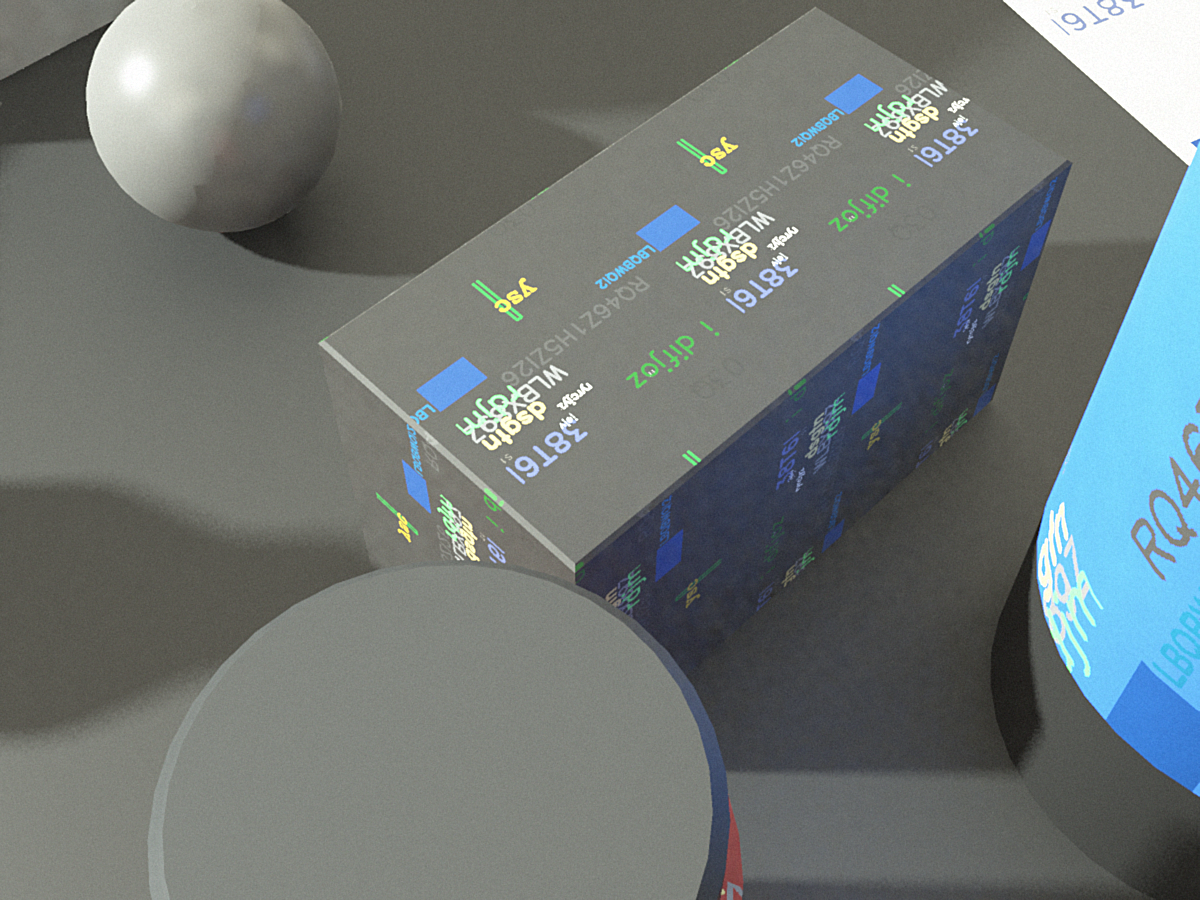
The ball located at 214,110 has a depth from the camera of 12.7 in.
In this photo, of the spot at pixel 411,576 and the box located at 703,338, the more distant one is the box located at 703,338.
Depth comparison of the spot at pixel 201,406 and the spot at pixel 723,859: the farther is the spot at pixel 201,406.
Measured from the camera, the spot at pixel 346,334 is 9.9 in away.
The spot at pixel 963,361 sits 11.9 in from the camera.
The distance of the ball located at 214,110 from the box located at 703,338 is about 5.2 in.
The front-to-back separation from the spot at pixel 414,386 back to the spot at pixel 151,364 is 3.8 in.
